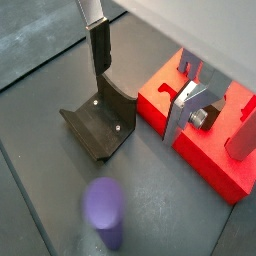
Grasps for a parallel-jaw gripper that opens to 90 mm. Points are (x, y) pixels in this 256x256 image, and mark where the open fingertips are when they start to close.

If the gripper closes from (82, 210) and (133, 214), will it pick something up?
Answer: Yes

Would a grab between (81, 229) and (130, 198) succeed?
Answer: Yes

